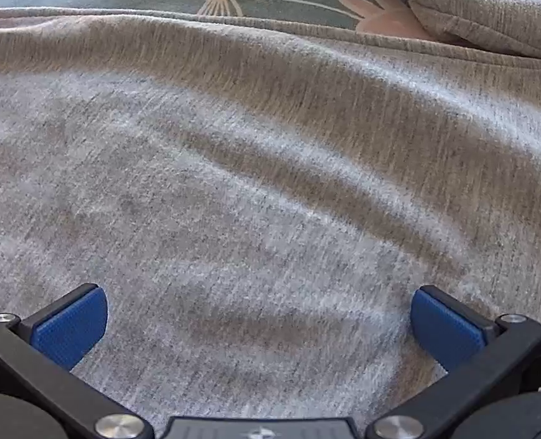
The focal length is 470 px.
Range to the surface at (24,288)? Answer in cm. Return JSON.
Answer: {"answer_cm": 16.9}
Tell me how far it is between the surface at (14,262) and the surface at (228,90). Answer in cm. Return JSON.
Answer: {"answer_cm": 12.8}
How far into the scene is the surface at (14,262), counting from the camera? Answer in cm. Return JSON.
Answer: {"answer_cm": 17.6}
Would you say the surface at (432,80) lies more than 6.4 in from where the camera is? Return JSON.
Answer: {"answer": true}
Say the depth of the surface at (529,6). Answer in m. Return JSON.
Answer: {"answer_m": 0.208}
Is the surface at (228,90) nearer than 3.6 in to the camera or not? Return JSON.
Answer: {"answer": false}
